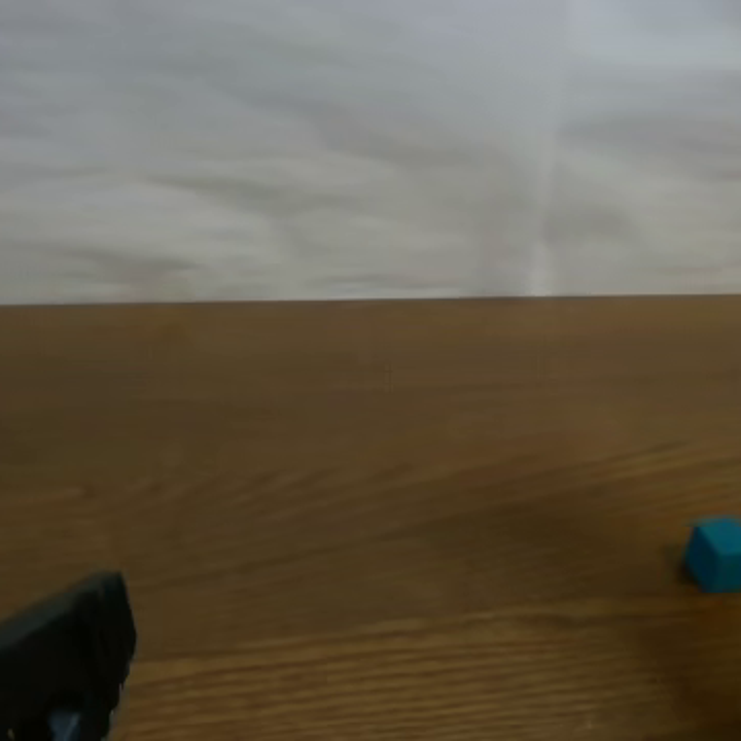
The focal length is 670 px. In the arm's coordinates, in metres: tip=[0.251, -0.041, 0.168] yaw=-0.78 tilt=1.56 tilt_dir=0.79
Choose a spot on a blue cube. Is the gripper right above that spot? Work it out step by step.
Blue cube: pixel (721, 556)
Going straight down, the gripper lands: below the image
Error right in the image ≈ 0.140 m
Error up in the image ≈ 0.195 m
Image right, in the arm's axes = (cos(yaw), sin(yaw)) = (cos(-0.78), sin(-0.78)) = (0.711, -0.703)
Image up, in the arm's axes = (-sin(yaw), cos(yaw)) = (0.703, 0.711)
Move = error right × image right + error up × image up = 0.140 × (0.711, -0.703) + 0.195 × (0.703, 0.711) = (0.237, 0.040) m
Target = tip + move = (0.251, -0.041) + (0.237, 0.040) = (0.488, -0.001) m
Distance to move = √(0.237² + 0.040²) = 0.240 m
Lined up (within 0.02 m)? 0.240 ≥ 0.02, so no
